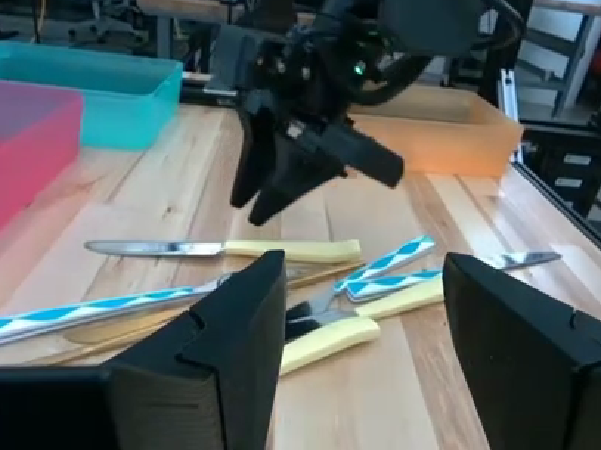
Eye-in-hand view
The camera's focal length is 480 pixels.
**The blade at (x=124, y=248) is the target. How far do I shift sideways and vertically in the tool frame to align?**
Go 16.2 cm left and 11.3 cm down.

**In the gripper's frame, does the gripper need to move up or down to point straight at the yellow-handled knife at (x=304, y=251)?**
It's down.

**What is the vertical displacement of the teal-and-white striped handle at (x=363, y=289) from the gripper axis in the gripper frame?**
Just 13.1 cm down.

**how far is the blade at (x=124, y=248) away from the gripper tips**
roughly 30.5 cm

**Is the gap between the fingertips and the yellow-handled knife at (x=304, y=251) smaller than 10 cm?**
no

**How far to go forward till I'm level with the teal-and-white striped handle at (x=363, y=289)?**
20.3 cm forward.

